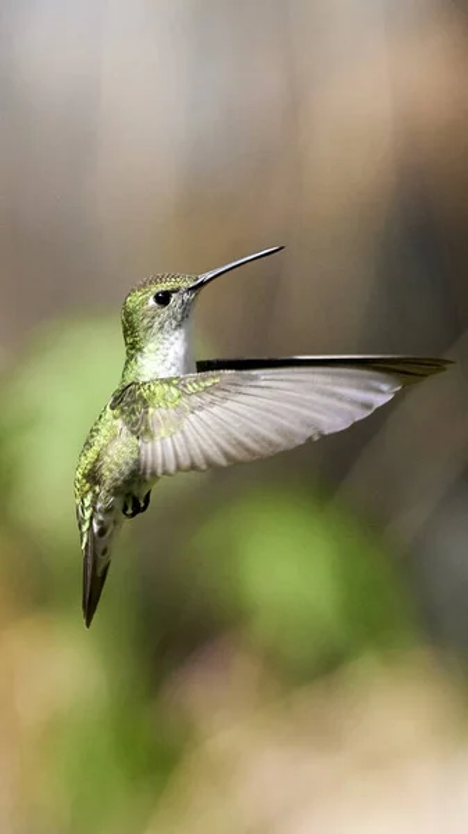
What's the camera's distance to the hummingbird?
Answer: about 0.275 metres
